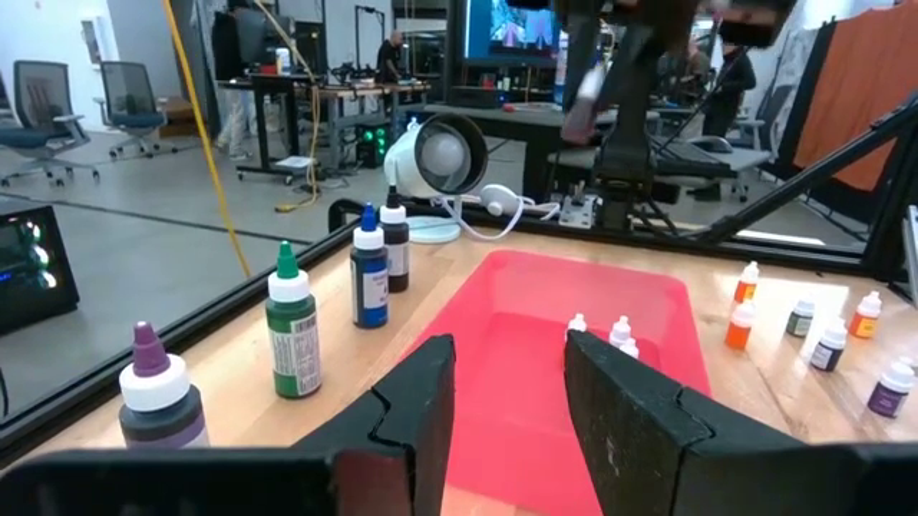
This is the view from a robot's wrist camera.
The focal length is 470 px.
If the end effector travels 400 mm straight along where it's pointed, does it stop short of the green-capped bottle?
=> no
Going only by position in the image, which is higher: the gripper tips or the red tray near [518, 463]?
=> In the image, the gripper tips appear higher than the red tray near [518, 463].
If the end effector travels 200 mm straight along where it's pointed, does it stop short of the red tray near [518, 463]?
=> no
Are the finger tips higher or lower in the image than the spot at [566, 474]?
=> The finger tips are higher in the image.
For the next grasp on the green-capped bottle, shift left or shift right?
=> left
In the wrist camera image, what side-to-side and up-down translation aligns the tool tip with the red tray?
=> About 21 mm right and 141 mm down.
